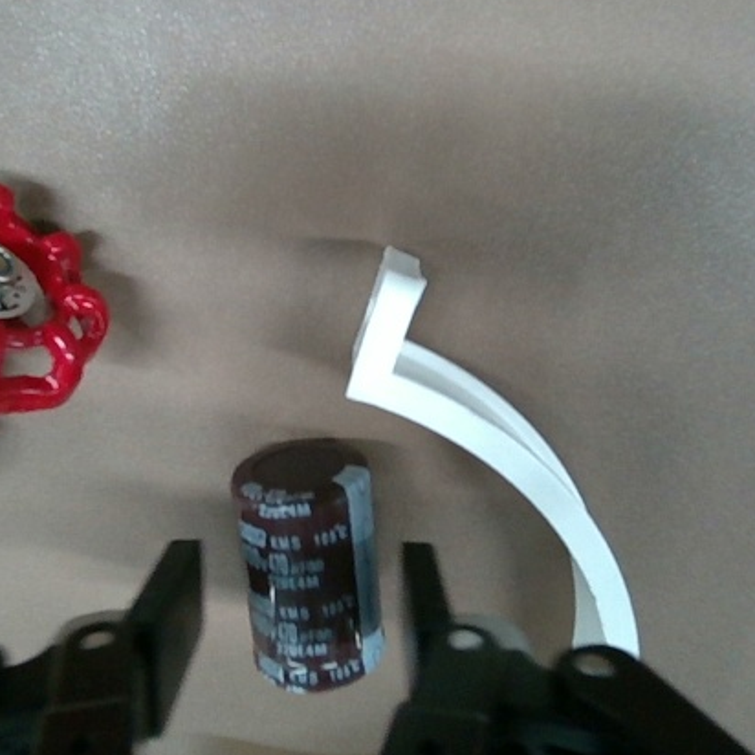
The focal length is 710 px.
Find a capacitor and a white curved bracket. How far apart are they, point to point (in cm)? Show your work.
Capacitor: pixel (303, 492), depth ≈ 14.1 cm
White curved bracket: pixel (400, 378), depth ≈ 13.4 cm
Difference across the image ≈ 3.0 cm
Depth difference = 14.1 - 13.4 = 0.7 cm
Straight-line distance = sqrt(difference across the image^2 + depth difference^2) = sqrt(3.0^2 + 0.7^2) = 3.1 cm
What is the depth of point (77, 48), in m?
0.142
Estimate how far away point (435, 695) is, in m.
0.097
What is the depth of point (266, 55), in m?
0.141
